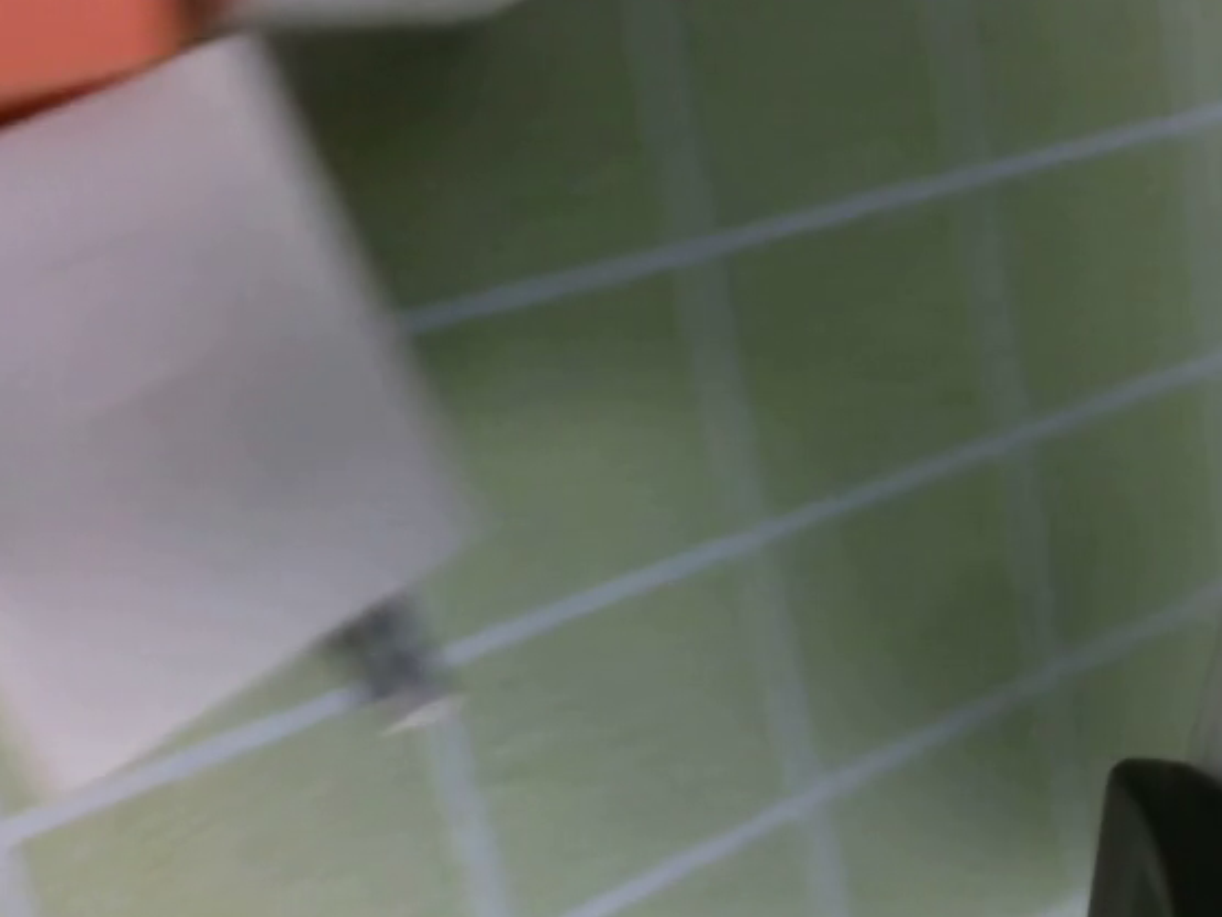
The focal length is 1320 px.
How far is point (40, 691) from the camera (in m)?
0.121
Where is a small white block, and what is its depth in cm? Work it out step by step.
Pixel: (201, 405)
Endpoints: (75, 105), (255, 677)
Span in pixels = √((255 − 75)² + (677 − 105)²) = 600 px
Real span ≈ 5.4 cm
Distance = focal length × real span / span in pixels = 1320 × 5.4 / 600 = 11.9 cm
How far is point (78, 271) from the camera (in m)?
0.119
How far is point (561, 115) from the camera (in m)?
0.171
